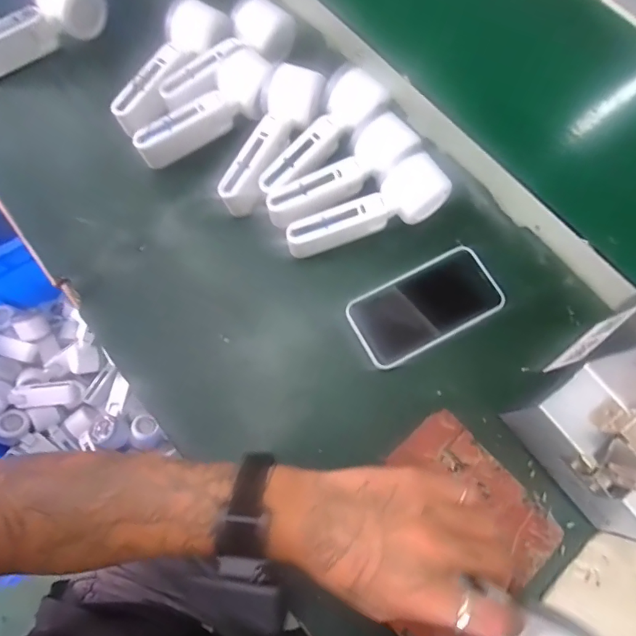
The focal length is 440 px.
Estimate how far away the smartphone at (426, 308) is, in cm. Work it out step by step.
Edge pixels: (360, 341), (488, 271)
Actual size across the line of sight ≈ 14.3 cm
Apparent size = sqrt((488 - 360)^2 + (341 - 271)^2) = 146 px
Depth = focal length * actual size / apparent size = 440 * 14.3 / 146 = 43.1 cm
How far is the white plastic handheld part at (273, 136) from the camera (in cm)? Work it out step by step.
Edge pixels: (317, 71), (231, 214)
Actual size across the line of sight ≈ 16.9 cm
Apparent size = sqrt((317 - 231)^2 + (214 - 71)^2) = 167 px
Depth = focal length * actual size / apparent size = 440 * 16.9 / 167 = 44.5 cm
